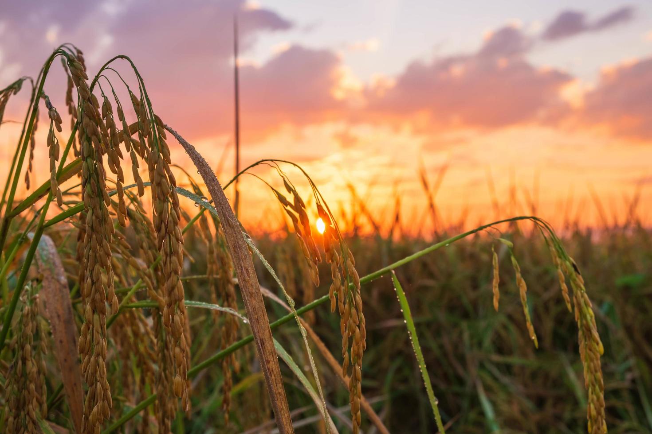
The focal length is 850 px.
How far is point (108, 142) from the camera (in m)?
0.506
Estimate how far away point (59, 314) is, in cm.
62.9
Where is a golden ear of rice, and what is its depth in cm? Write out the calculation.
Position in the image: (524, 300)
Edges: (512, 253), (536, 347)
Apparent size = sqrt((536 - 512)^2 + (347 - 253)^2) = 97 px
Physical size: about 7.0 cm
Depth = focal length * physical size / apparent size = 850 * 7.0 / 97 = 61.3 cm
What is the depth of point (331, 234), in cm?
53.9
